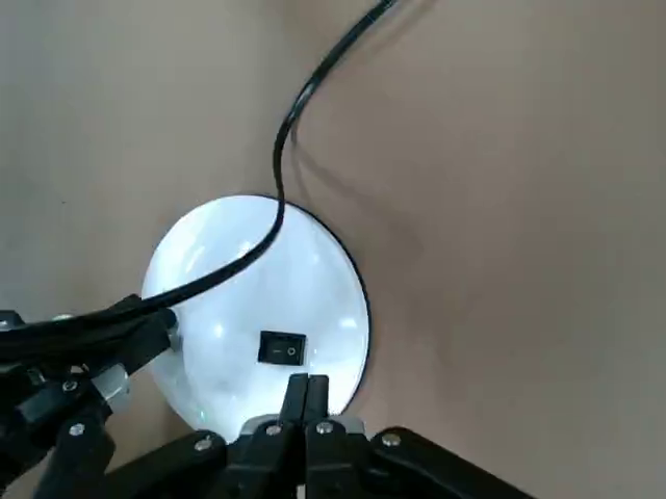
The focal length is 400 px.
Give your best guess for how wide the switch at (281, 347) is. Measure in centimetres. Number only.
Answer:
1.6
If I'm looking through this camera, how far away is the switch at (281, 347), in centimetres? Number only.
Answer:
20.3
